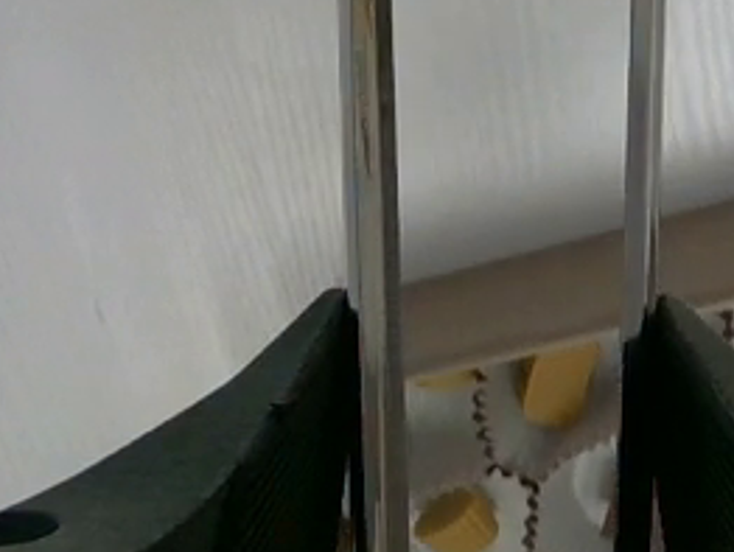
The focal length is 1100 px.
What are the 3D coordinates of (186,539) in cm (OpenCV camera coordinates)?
(-1.2, 1.7, 7.6)

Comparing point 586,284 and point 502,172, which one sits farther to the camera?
point 502,172

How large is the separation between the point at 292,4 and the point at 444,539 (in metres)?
0.17

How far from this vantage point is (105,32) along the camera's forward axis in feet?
1.07

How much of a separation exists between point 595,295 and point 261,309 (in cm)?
11.5

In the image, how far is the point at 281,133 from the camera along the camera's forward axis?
0.33 m

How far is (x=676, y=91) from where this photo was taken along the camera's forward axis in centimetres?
29.9

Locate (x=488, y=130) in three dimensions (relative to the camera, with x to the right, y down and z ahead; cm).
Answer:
(3.5, -4.2, 31.6)

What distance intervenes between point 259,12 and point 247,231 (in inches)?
2.69

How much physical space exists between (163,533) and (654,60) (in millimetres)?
249

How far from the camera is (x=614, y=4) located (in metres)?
0.29

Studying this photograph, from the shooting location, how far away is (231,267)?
0.35 metres

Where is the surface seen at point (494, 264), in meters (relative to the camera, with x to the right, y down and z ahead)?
(0.039, -0.004, 0.331)

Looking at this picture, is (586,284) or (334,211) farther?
(334,211)

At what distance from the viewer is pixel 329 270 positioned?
346 mm

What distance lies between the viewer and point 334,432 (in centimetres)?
11.9

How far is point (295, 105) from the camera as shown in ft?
1.06

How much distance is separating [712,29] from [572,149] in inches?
2.07

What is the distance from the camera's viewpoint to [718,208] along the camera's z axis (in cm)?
30.7

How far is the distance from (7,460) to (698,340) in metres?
0.33
